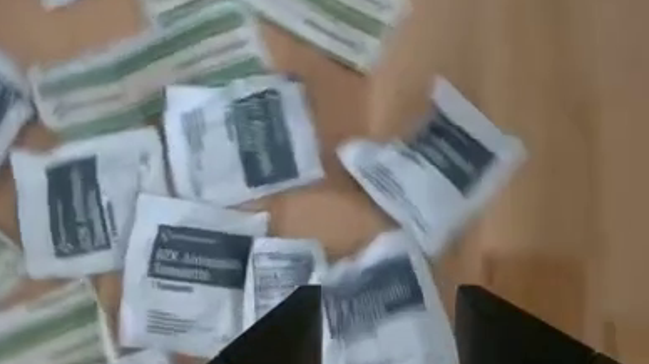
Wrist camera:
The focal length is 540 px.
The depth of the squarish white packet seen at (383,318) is 0.190 m.
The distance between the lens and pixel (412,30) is 0.212 m.
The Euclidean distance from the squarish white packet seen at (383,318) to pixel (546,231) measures 0.066 m.
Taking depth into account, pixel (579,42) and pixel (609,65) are 0.014 m apart.
